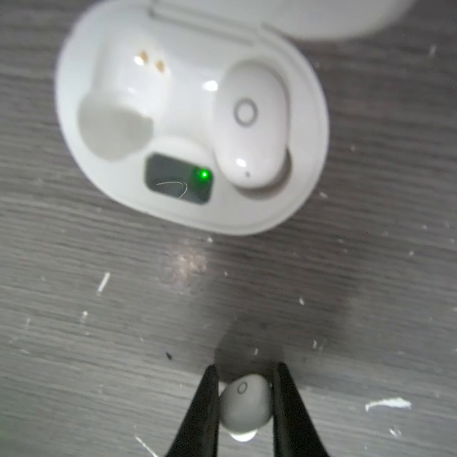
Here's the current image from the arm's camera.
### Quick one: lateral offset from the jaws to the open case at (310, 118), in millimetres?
right: 14

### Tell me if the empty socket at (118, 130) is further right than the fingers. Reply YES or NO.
NO

